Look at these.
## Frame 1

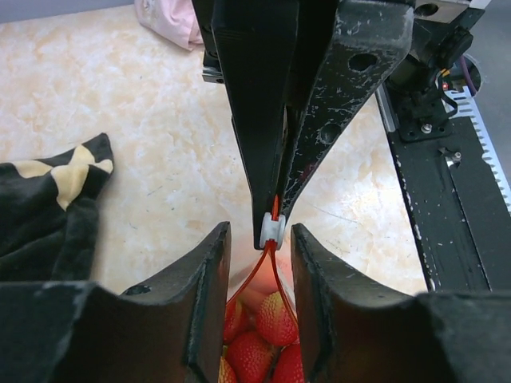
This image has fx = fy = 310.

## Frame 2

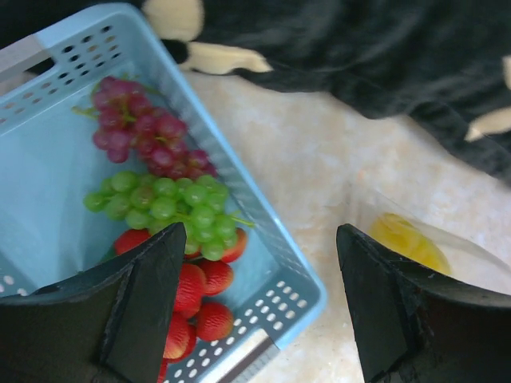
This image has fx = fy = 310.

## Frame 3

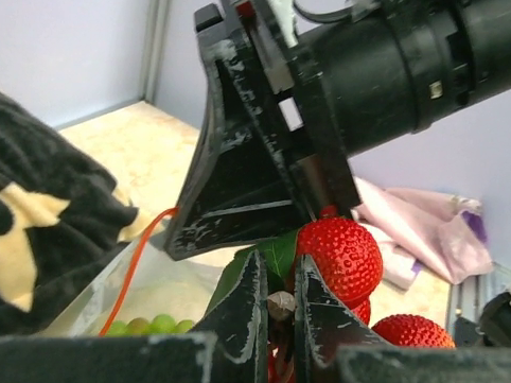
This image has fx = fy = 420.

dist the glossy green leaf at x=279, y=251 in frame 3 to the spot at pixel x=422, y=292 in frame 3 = 58 centimeters
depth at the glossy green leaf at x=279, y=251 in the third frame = 14 centimeters
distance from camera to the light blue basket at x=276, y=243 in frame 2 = 30 centimeters
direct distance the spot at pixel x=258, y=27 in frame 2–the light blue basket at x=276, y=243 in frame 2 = 18 centimeters
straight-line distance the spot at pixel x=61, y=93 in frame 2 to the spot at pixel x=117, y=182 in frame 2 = 9 centimeters
